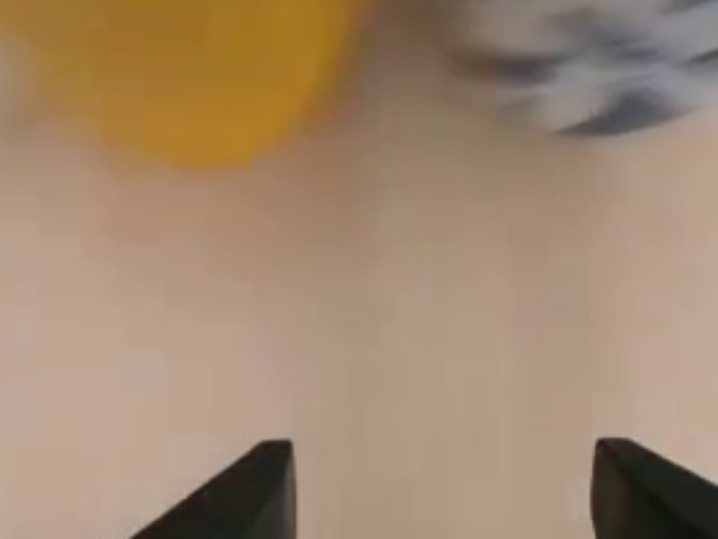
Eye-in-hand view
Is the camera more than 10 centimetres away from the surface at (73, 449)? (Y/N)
Y
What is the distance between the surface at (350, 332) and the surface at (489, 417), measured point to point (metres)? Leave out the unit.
0.062
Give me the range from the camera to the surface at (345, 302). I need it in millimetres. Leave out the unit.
334
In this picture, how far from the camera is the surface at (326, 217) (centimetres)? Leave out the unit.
34.4
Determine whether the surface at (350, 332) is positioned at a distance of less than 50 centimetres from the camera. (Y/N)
Y
